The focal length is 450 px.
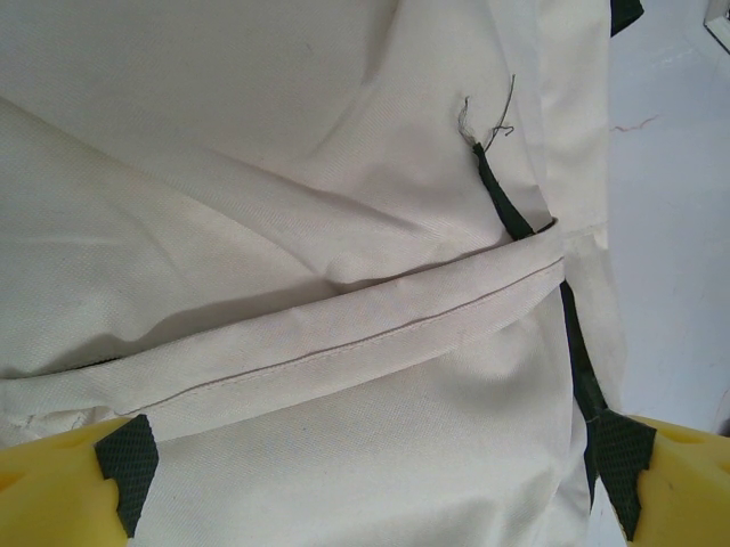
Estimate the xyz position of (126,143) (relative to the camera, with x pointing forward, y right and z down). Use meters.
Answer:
(0.152, -0.082, -0.044)

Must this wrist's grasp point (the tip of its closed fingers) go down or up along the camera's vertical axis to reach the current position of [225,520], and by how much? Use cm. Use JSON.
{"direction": "down", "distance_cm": 6.2}

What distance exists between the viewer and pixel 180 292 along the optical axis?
16.3cm

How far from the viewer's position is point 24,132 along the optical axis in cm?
14.0

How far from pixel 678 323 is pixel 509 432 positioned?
22.9 cm

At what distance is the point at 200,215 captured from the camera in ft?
0.55

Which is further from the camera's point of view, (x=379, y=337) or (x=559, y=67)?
(x=559, y=67)

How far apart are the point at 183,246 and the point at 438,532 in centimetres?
17.4

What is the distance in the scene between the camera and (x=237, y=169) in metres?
0.17

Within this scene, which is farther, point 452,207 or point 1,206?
point 452,207

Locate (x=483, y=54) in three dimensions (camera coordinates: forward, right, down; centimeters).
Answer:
(20.0, 5.3, -9.8)

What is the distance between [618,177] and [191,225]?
28.6 cm

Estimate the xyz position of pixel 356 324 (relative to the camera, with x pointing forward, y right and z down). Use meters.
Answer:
(0.182, -0.004, 0.021)

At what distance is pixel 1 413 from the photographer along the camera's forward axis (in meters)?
0.13

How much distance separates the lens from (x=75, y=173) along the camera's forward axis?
0.482 feet

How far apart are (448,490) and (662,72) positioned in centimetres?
32.6

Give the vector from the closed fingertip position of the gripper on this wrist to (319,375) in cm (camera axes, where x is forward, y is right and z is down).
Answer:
(8.4, -2.0, 0.6)

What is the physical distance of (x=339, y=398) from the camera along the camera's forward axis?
18.4 cm

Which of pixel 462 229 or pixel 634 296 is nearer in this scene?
pixel 462 229

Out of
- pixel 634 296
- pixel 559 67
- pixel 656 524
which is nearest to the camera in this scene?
pixel 656 524

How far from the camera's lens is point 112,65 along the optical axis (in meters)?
0.15

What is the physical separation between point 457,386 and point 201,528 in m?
0.12

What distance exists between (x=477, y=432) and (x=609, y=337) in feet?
0.36

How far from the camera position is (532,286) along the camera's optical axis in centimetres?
21.0

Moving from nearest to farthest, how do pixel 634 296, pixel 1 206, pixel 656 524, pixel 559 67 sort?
pixel 656 524 → pixel 1 206 → pixel 559 67 → pixel 634 296

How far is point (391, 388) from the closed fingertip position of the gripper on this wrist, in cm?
10.0

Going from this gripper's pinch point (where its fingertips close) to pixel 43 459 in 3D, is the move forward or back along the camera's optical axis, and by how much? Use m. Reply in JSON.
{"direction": "back", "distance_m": 0.020}
